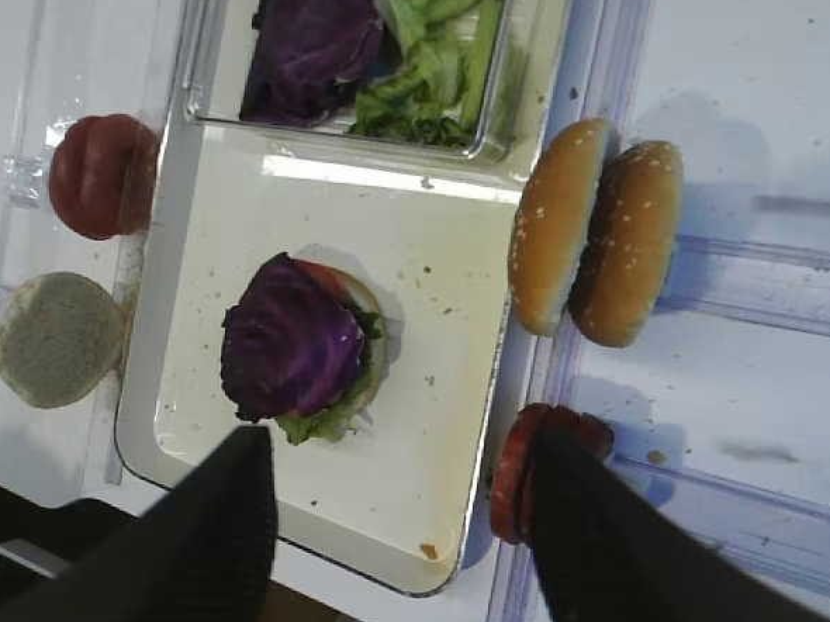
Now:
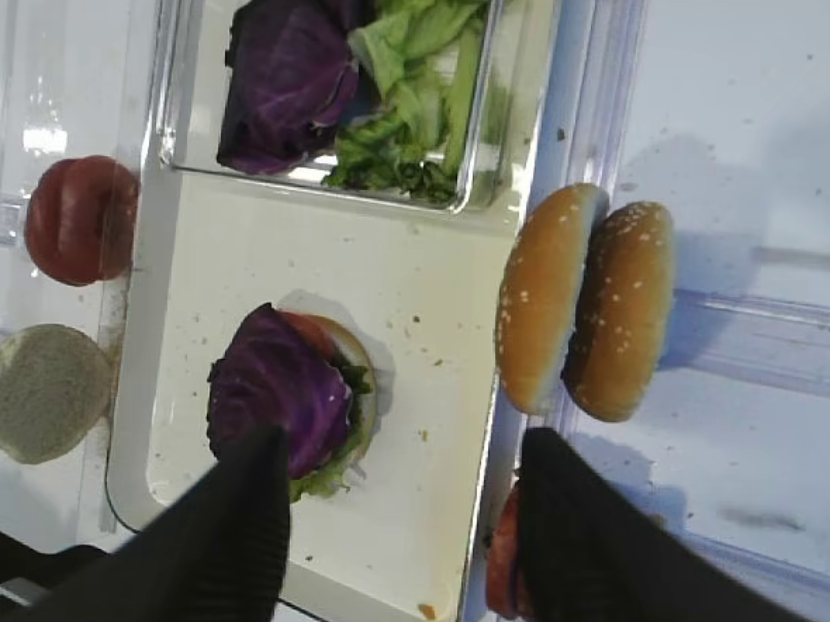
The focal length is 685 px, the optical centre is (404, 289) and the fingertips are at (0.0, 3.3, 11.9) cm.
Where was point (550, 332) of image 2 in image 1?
[564, 244]
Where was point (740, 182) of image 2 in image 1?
[743, 136]
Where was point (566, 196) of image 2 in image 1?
[582, 125]
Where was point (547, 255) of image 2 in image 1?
[563, 174]
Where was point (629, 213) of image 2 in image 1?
[640, 147]
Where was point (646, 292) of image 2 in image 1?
[655, 211]
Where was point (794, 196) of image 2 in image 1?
[794, 147]
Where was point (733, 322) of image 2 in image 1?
[734, 267]
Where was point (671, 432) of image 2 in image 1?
[672, 372]
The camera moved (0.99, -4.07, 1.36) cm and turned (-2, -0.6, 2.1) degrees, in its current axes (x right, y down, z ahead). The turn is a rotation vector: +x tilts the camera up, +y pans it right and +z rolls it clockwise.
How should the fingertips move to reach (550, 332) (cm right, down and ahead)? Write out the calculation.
In image 1: (564, 244)
Lens distortion: small
Without the rotation = (564, 244) rotated by (2, 0.6, -2.1) degrees = (570, 214)
Disparity in y = 214 − 332 = -118 px
Pixels from centre = 214 − 289 = -75 px
Depth = (focal length × move down − pixels from centre × move ahead) ÷ disparity = (685 × (-4.07) − (-75) × 1.36) ÷ (-118) = (-2787.95 − (-102)) ÷ (-118) = -2685.95 ÷ (-118) = 22.8 cm
Right of the camera = (x − centre x) × depth ÷ focal length = (550 − 404) × 22.8 ÷ 685 = 4.9 cm
Down from the camera = (y − centre y) × depth ÷ focal length = (332 − 289) × 22.8 ÷ 685 = 1.4 cm
Offset = (right, down, depth) − fingertips = (4.9, 1.4, 22.8) − (0.0, 3.3, 11.9) = (4.9, -1.9, 10.9) cm
Between the fingers? no
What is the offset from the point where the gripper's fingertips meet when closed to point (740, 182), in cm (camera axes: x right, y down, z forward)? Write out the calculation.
In image 1: (743, 136)
Lens distortion: small
Without the rotation = (743, 136) rotated by (2, 0.6, -2.1) degrees = (749, 97)
Disparity in y = 97 − 182 = -85 px
Pixels from centre = 97 − 289 = -192 px
Depth = (focal length × move down − pixels from centre × move ahead) ÷ disparity = (685 × (-4.07) − (-192) × 1.36) ÷ (-85) = (-2787.95 − (-261.12)) ÷ (-85) = -2526.83 ÷ (-85) = 29.7 cm
Right of the camera = (x − centre x) × depth ÷ focal length = (740 − 404) × 29.7 ÷ 685 = 14.6 cm
Down from the camera = (y − centre y) × depth ÷ focal length = (182 − 289) × 29.7 ÷ 685 = -4.6 cm
Offset = (right, down, depth) − fingertips = (14.6, -4.6, 29.7) − (0.0, 3.3, 11.9) = (14.6, -7.9, 17.8) cm
Between the fingers? no
